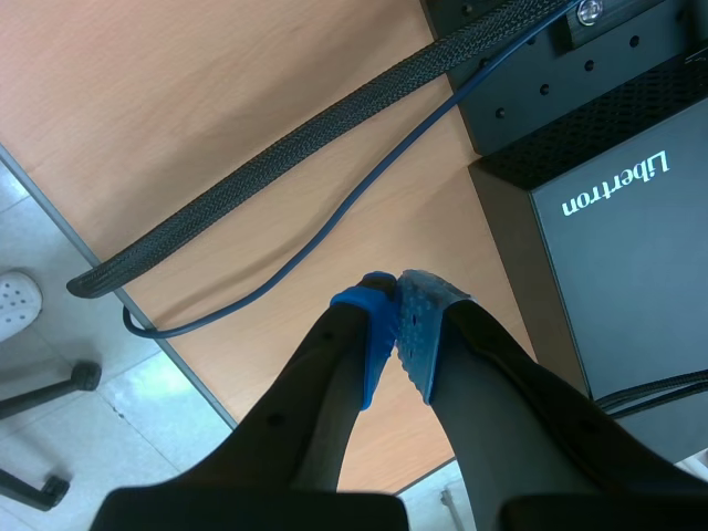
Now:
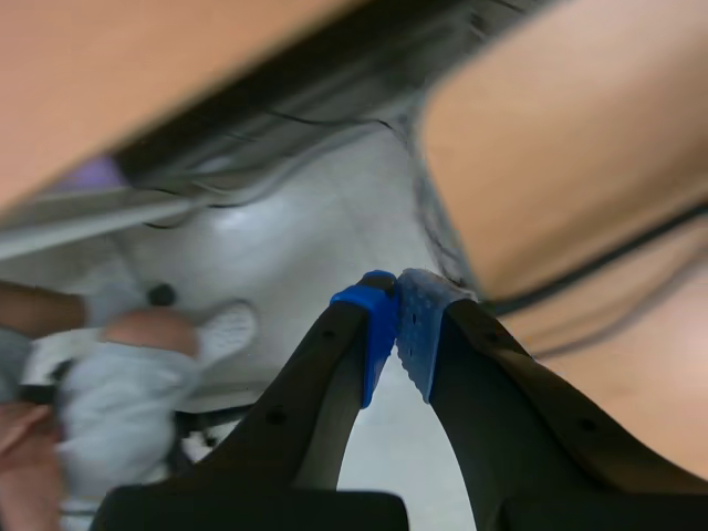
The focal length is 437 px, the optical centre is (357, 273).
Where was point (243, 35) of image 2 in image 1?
out of view
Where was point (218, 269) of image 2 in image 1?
out of view
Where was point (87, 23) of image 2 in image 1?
out of view
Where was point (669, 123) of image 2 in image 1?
[316, 32]
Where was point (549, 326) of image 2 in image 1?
[224, 300]
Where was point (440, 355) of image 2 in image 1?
on the gripper
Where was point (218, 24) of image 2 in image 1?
out of view
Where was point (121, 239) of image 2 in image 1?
out of view
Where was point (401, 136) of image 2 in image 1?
hidden
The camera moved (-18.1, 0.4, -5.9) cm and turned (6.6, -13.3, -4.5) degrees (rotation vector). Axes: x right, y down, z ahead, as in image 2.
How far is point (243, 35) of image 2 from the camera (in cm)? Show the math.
In image 1: out of view, so can't triangulate
Estimated depth ~ 32.4 cm
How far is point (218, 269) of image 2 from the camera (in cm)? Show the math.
In image 1: out of view, so can't triangulate
Estimated depth ~ 114.3 cm
